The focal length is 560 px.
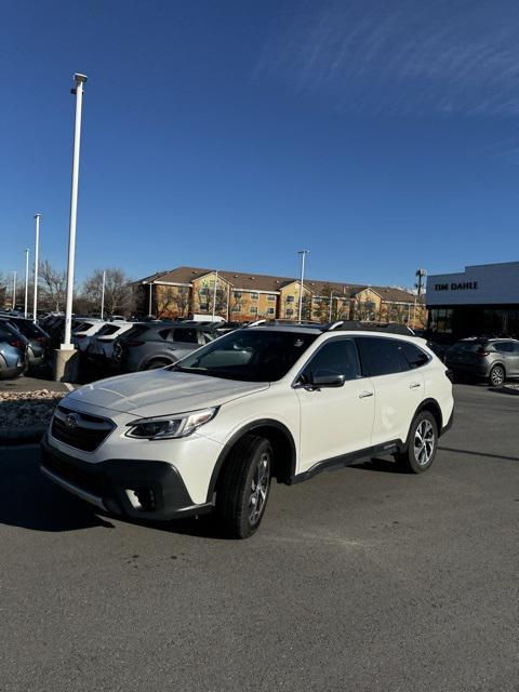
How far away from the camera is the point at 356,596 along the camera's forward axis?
3518mm

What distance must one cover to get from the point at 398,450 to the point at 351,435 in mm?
1075

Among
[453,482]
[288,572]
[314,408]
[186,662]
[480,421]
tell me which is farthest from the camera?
[480,421]

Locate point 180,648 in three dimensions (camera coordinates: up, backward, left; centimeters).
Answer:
(-155, -289, 41)

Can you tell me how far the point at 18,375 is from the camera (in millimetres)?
11055

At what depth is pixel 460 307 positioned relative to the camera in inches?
1660

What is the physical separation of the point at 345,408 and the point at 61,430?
2447 mm

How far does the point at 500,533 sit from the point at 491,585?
3.43 ft

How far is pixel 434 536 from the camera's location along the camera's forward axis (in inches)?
179

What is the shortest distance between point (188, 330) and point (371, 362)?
7.50 m

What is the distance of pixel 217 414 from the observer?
405cm

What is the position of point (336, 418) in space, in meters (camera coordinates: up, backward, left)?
(-0.65, -5.02, -0.69)

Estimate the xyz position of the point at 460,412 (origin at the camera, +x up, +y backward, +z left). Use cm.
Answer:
(-137, -1159, -413)

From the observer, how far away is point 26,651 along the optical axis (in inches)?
110

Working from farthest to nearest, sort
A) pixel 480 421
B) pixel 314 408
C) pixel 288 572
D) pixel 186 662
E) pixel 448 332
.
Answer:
pixel 448 332 > pixel 480 421 > pixel 314 408 > pixel 288 572 > pixel 186 662

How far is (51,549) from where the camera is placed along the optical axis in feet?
13.0

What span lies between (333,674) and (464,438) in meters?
6.69

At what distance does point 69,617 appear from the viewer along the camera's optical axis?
3125 millimetres

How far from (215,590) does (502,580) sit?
194 centimetres

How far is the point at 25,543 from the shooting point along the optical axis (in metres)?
4.04

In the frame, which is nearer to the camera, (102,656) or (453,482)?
(102,656)

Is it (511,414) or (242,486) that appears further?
(511,414)

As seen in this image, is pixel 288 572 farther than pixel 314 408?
No
